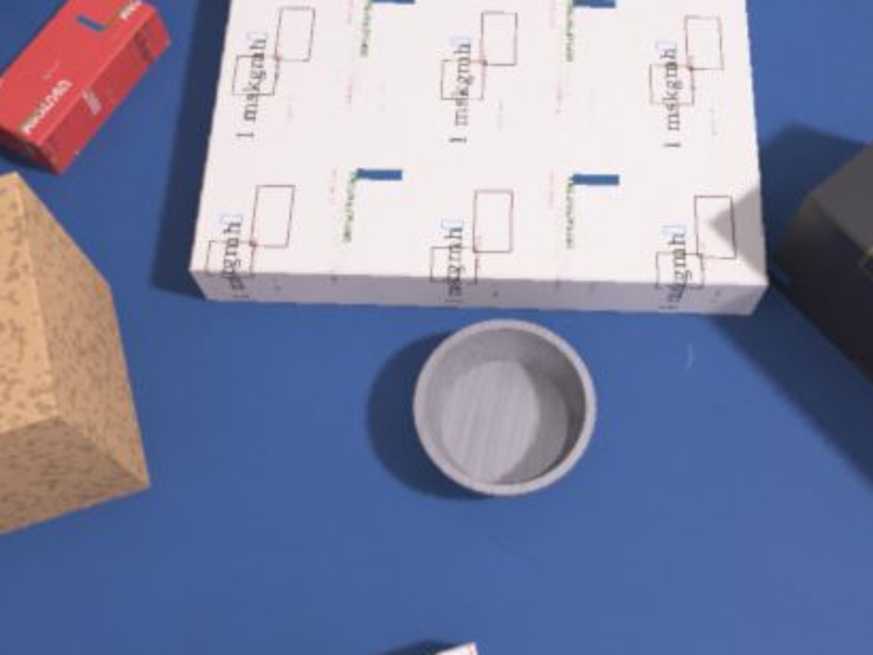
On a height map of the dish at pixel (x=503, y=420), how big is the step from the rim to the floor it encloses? 1.7 centimeters
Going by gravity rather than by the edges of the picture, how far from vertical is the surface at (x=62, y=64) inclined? 90°
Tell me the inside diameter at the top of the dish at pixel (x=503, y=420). 4.6 centimeters
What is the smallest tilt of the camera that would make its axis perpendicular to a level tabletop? 21°
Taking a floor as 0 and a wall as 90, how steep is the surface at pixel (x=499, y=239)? 0°
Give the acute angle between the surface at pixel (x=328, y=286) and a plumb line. 0°
